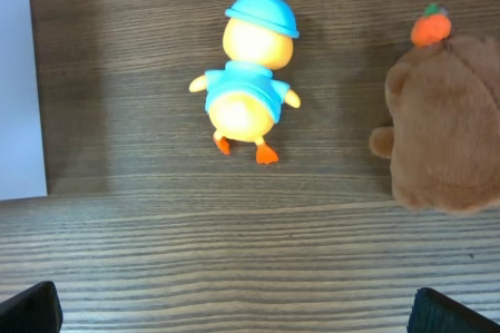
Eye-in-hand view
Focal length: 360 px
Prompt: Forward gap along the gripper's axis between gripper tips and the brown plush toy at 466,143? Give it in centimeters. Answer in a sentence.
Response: In the pointing direction, the distance still to close between the jaws and the brown plush toy at 466,143 is 11.2 centimeters.

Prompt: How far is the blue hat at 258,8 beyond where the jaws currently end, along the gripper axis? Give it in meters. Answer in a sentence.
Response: Along the gripper's pointing direction, the blue hat at 258,8 lies ahead of the fingertips by 0.192 meters.

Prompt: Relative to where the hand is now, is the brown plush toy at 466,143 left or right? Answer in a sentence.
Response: Compared with the jaws, the brown plush toy at 466,143 is off to the right.

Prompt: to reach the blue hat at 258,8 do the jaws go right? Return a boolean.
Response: true

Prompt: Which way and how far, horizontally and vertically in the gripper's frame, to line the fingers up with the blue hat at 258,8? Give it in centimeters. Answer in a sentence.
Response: To line the gripper up with the blue hat at 258,8 in its own frame, it should move 1.0 centimeters right and 6.8 centimeters up.

